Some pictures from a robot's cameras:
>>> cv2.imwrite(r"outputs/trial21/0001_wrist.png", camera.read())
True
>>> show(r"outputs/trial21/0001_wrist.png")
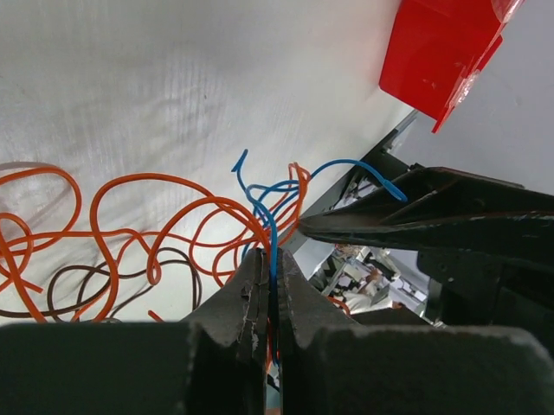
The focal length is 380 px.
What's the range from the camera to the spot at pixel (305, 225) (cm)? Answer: 17.0cm
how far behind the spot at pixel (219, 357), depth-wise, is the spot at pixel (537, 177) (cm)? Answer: 77.8cm
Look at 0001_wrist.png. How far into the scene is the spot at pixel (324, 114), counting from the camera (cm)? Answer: 31.1cm
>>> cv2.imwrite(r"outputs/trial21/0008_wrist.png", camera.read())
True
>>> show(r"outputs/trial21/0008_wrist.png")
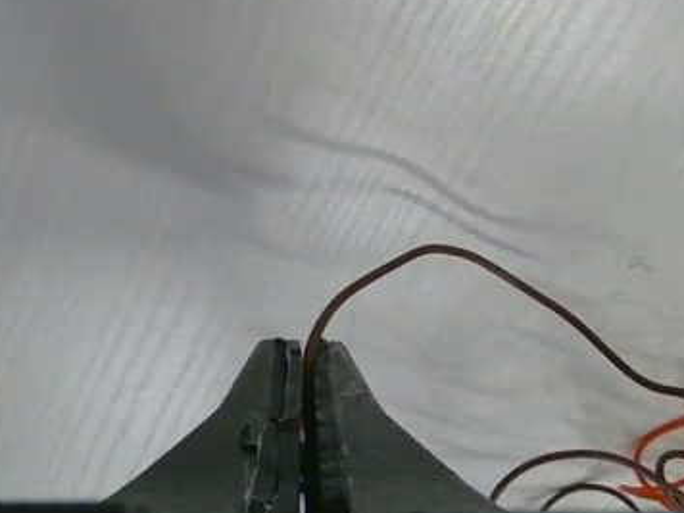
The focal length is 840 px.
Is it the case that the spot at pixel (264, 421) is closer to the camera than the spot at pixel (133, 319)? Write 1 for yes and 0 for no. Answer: 1
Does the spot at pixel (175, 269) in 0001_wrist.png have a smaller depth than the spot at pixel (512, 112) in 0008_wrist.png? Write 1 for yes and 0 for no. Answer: 0
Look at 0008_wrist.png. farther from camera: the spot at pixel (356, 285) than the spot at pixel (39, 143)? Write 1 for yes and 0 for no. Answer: 1
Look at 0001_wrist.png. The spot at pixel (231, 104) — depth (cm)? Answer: 18.3cm
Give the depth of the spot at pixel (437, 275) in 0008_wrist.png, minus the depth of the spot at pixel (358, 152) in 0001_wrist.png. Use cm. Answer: -35.4cm
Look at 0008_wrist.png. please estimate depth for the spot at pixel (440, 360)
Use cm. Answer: 19.8cm
